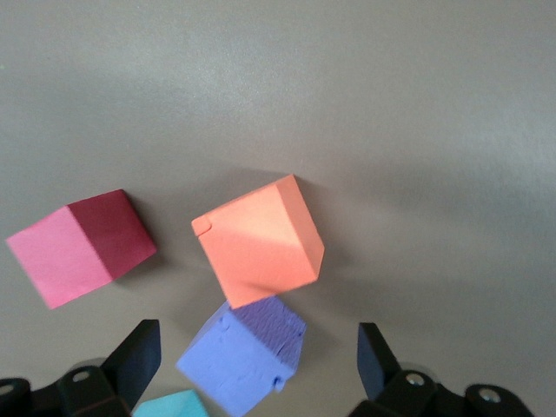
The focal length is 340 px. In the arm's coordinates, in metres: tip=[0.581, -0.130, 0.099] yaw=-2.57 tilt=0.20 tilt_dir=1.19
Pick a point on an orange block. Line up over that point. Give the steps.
Orange block: pixel (261, 242)
Where the gripper would land: (275, 298)
Offset right in the image ≈ -0.008 m
Offset up in the image ≈ 0.036 m
Image right, in the arm's axes = (cos(yaw), sin(yaw)) = (cos(-2.57), sin(-2.57)) = (-0.841, -0.541)
Image up, in the arm's axes = (-sin(yaw), cos(yaw)) = (0.541, -0.841)
Move = offset right × image right + offset up × image up = -0.008 × (-0.841, -0.541) + 0.036 × (0.541, -0.841) = (0.026, -0.026) m
Target = tip + move = (0.581, -0.130) + (0.026, -0.026) = (0.607, -0.156) m
Distance to move = √(0.026² + (-0.026)²) = 0.037 m
Lined up to begin with (within 0.02 m)? 0.037 ≥ 0.02, so no
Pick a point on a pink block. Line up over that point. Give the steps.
Pink block: pixel (93, 239)
Where the gripper would land: (275, 298)
Offset right in the image ≈ -0.126 m
Offset up in the image ≈ 0.033 m
Image right, in the arm's axes = (cos(yaw), sin(yaw)) = (cos(-2.57), sin(-2.57)) = (-0.841, -0.541)
Image up, in the arm's axes = (-sin(yaw), cos(yaw)) = (0.541, -0.841)
Move = offset right × image right + offset up × image up = -0.126 × (-0.841, -0.541) + 0.033 × (0.541, -0.841) = (0.124, 0.040) m
Target = tip + move = (0.581, -0.130) + (0.124, 0.040) = (0.705, -0.090) m
Distance to move = √(0.124² + 0.040²) = 0.130 m
Lined up to begin with (within 0.02 m)? 0.130 ≥ 0.02, so no
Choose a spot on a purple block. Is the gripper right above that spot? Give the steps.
Purple block: pixel (244, 354)
Where the gripper would land: (275, 298)
Offset right in the image ≈ -0.023 m
Offset up in the image ≈ -0.041 m
Image right, in the arm's axes = (cos(yaw), sin(yaw)) = (cos(-2.57), sin(-2.57)) = (-0.841, -0.541)
Image up, in the arm's axes = (-sin(yaw), cos(yaw)) = (0.541, -0.841)
Move = offset right × image right + offset up × image up = -0.023 × (-0.841, -0.541) + (-0.041) × (0.541, -0.841) = (-0.003, 0.047) m
Target = tip + move = (0.581, -0.130) + (-0.003, 0.047) = (0.578, -0.083) m
Distance to move = √((-0.003)² + 0.047²) = 0.047 m
Lined up (within 0.02 m)? 0.047 ≥ 0.02, so no
